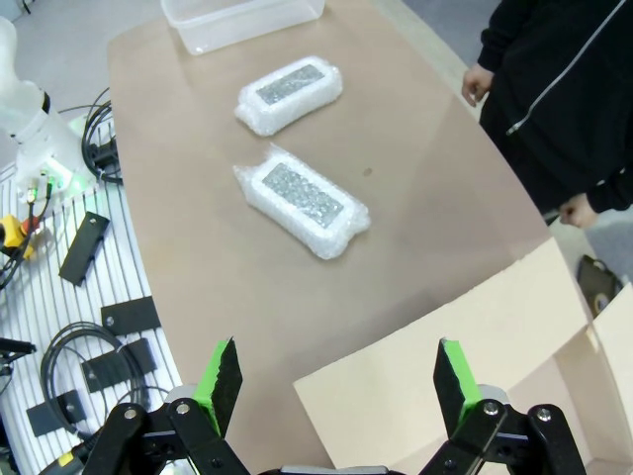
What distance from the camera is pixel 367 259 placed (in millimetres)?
481

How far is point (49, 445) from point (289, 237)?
63.3 cm

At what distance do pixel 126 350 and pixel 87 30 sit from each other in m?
2.667

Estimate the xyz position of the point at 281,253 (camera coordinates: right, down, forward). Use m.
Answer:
(-0.047, 0.011, 0.481)

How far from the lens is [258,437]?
40.0cm

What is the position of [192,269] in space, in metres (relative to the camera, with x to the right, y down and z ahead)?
(-0.170, 0.033, 0.471)

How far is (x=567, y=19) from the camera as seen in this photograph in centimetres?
40.9

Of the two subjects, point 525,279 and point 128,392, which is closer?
point 525,279

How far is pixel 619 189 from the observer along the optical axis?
0.496 meters

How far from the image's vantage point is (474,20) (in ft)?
6.428

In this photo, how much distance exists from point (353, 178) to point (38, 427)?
764 millimetres

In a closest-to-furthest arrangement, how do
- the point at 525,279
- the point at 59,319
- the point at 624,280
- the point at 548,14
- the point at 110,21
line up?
the point at 525,279 → the point at 548,14 → the point at 59,319 → the point at 624,280 → the point at 110,21

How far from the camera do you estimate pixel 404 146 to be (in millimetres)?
546

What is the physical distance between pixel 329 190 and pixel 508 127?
454mm

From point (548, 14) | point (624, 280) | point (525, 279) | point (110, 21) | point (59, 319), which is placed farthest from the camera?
point (110, 21)

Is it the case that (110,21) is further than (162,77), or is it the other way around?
(110,21)

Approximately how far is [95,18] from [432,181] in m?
2.917

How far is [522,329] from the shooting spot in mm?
337

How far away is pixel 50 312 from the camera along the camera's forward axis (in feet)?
1.907

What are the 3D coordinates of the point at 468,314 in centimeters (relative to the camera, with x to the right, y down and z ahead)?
(15.3, 6.9, 33.4)

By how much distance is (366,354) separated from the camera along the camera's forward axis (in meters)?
0.317

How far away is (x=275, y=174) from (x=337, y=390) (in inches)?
11.21

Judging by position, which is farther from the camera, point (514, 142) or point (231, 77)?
point (514, 142)
